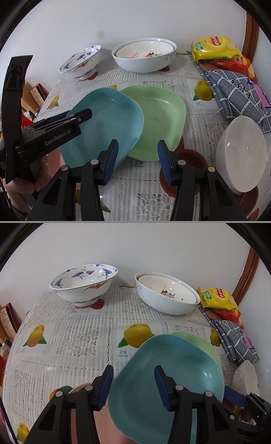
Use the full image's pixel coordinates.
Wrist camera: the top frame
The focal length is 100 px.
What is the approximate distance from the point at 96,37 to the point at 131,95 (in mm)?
333

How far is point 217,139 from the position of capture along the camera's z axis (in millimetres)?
154

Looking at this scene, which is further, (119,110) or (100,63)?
(100,63)

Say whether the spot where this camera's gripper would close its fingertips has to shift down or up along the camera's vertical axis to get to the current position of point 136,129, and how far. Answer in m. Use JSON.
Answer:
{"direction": "up", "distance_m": 0.018}

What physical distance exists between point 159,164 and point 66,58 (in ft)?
1.912

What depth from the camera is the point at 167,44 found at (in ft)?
0.911

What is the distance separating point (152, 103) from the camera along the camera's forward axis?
0.726 feet

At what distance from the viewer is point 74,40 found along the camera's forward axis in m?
0.308

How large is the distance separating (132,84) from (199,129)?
187mm

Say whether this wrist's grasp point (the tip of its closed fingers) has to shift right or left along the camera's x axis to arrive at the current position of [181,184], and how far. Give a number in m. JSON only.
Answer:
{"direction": "right", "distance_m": 0.027}

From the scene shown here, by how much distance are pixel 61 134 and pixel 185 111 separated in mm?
179

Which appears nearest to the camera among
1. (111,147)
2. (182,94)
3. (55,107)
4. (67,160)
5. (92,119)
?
(111,147)

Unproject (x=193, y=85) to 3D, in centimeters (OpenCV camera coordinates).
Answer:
(14.2, -7.8, 23.1)

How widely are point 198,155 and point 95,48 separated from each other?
1.509ft

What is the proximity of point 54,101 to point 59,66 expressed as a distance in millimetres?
261

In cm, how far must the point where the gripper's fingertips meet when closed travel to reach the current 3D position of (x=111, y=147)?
4.2

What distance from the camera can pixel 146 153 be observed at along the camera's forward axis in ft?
0.514

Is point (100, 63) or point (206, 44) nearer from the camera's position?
point (206, 44)

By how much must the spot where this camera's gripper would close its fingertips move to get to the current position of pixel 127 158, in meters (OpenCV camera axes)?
(-0.019, 0.037, 0.039)

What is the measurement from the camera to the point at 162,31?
0.294 meters

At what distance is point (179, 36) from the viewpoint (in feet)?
0.990

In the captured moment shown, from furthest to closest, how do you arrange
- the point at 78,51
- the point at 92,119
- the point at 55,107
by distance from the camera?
1. the point at 78,51
2. the point at 55,107
3. the point at 92,119

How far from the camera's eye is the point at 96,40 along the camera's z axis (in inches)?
12.89

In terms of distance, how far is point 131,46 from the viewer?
31.9 centimetres

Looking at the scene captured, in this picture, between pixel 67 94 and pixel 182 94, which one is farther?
pixel 67 94

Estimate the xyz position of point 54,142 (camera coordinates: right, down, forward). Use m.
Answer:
(-0.082, 0.026, 0.076)

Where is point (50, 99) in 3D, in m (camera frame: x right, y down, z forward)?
(-0.366, -0.067, 0.322)
